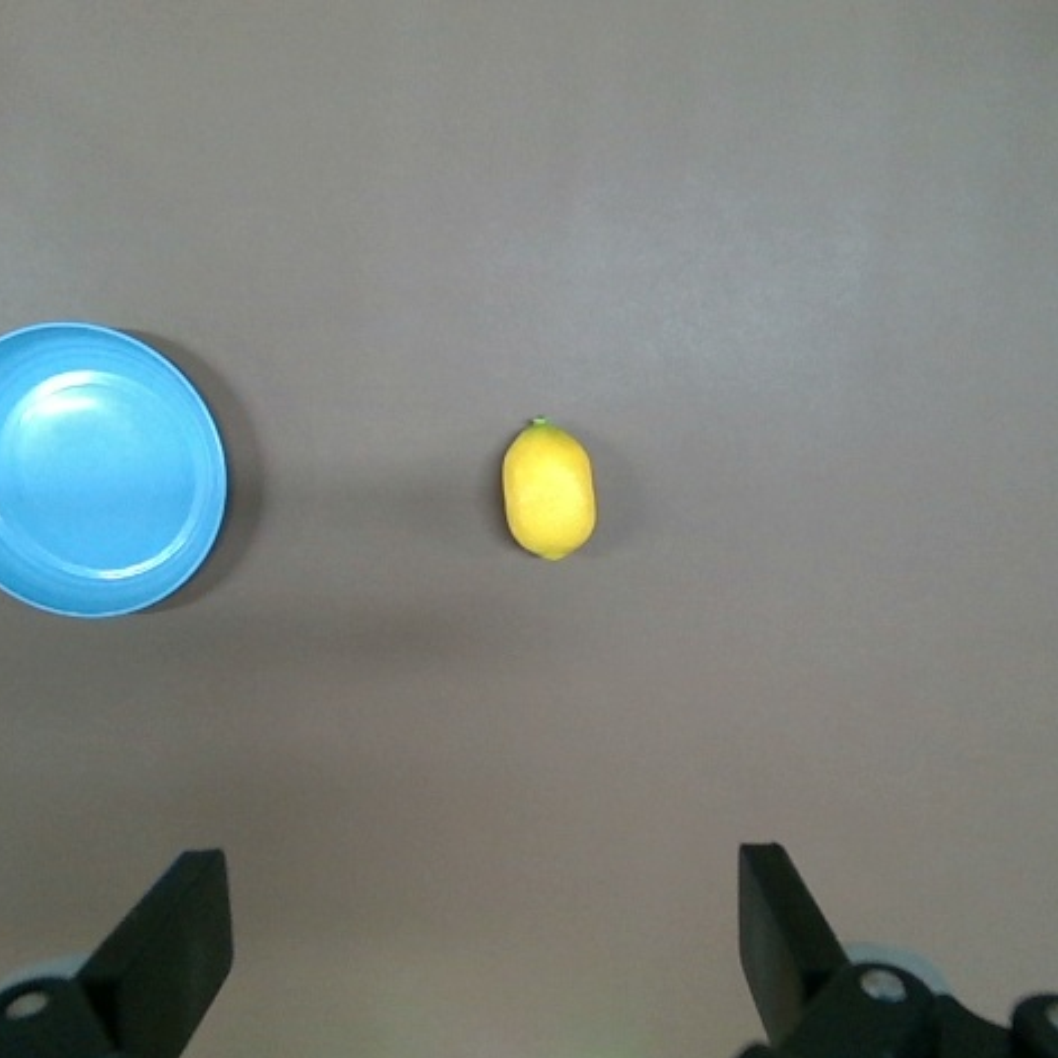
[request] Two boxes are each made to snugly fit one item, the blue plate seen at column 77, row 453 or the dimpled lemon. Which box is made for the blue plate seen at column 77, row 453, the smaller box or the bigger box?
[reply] the bigger box
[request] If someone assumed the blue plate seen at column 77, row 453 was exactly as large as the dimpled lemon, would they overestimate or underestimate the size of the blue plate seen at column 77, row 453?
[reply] underestimate
